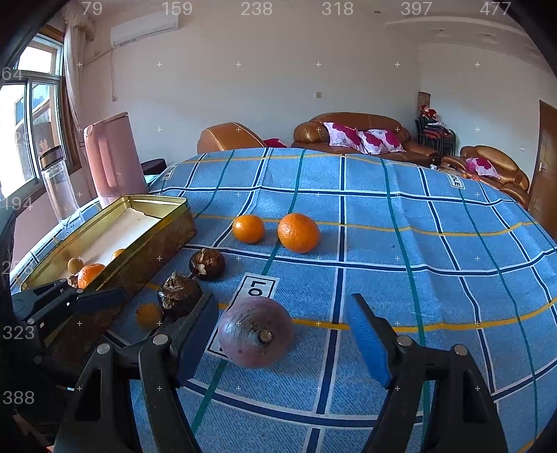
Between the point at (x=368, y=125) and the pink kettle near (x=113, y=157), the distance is 302.1 centimeters.
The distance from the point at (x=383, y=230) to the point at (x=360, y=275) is 9.8 centimeters.
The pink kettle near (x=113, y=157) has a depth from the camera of 32.5 centimeters.
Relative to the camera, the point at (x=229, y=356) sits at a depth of 12.0 centimeters.
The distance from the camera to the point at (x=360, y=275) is 20.5 centimeters.
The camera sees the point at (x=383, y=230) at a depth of 26.7 centimeters.
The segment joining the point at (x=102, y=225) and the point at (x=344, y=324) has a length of 41.1 centimeters.
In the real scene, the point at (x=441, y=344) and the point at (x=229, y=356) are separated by 16.8 centimeters, point to point.
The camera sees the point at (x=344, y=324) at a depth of 16.1 centimeters.
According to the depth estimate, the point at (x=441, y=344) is 12.5 centimeters from the camera.
